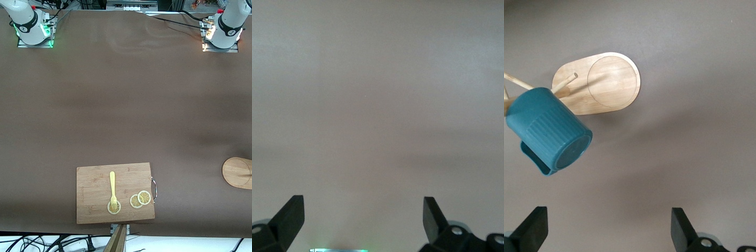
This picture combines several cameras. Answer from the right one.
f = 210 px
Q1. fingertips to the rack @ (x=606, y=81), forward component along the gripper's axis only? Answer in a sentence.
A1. Depth-wise, along the approach, the rack @ (x=606, y=81) lies in front of the fingers by 0.346 metres.

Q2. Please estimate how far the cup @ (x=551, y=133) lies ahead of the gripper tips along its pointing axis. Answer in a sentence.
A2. For the fingertips to be even with the cup @ (x=551, y=133), the arm must advance 0.109 metres.

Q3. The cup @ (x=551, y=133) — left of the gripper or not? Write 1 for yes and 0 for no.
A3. 1

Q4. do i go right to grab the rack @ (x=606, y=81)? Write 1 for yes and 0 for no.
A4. 0

